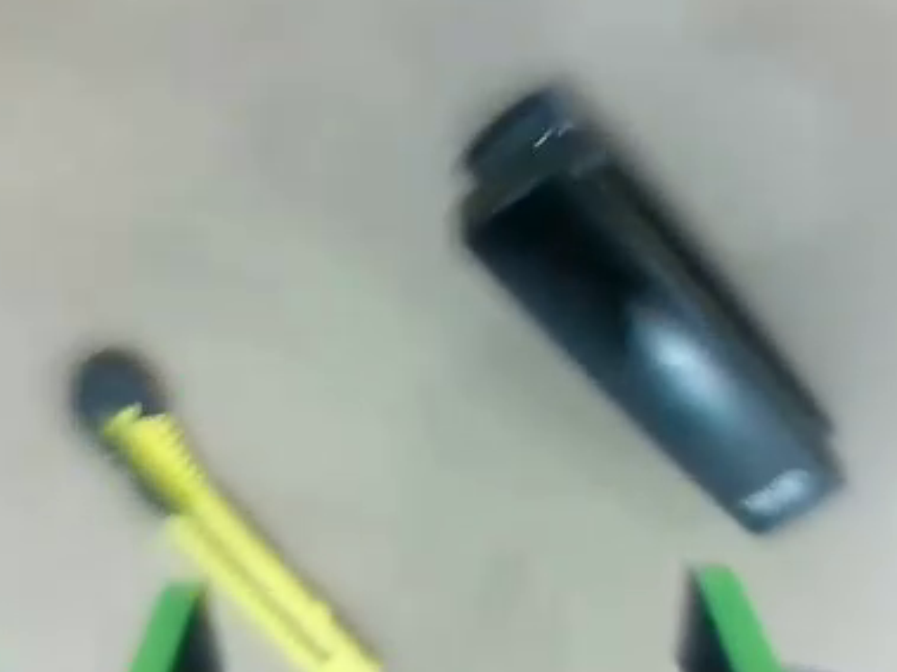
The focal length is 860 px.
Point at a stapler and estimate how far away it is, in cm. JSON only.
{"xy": [644, 311], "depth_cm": 16.8}
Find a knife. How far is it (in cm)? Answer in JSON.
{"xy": [230, 543], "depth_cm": 27.2}
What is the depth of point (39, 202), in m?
0.245
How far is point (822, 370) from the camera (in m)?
0.214
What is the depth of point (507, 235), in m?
0.164
